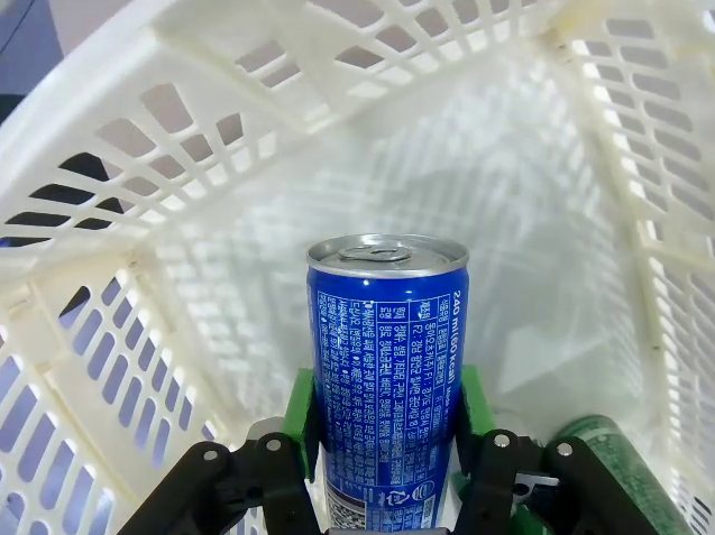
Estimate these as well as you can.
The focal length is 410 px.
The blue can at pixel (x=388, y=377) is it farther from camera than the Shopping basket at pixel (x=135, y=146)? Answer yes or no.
yes
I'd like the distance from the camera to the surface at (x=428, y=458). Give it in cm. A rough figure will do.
12 centimeters
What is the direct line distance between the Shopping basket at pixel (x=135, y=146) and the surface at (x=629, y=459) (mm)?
233 millimeters
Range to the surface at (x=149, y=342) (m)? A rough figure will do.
0.17 meters
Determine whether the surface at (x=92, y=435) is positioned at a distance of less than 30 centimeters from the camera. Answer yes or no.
yes
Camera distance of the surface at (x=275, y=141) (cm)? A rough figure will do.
16 centimeters
